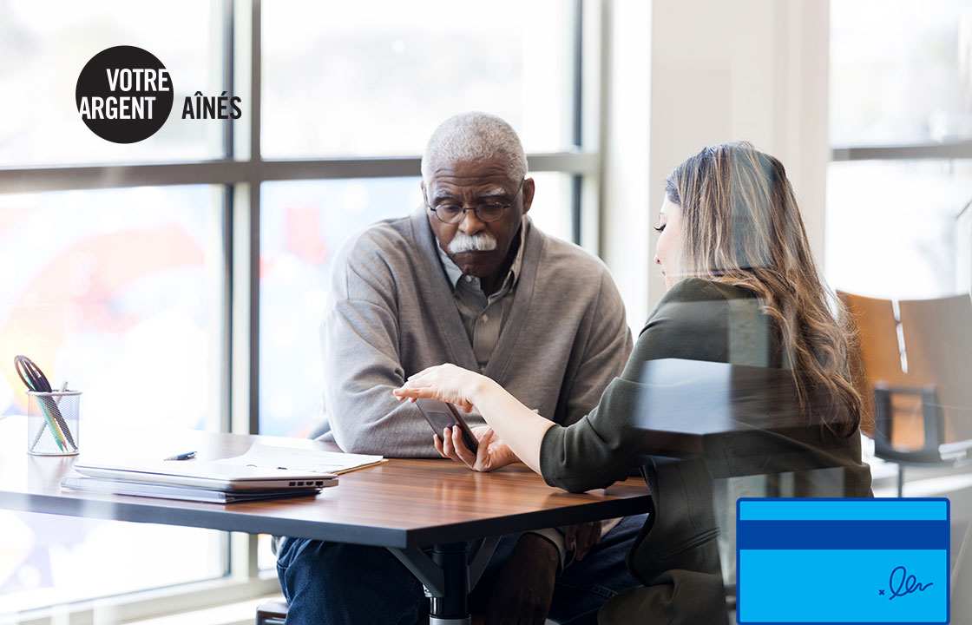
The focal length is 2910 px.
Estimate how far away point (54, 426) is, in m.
3.900
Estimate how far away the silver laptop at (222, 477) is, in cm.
365.3
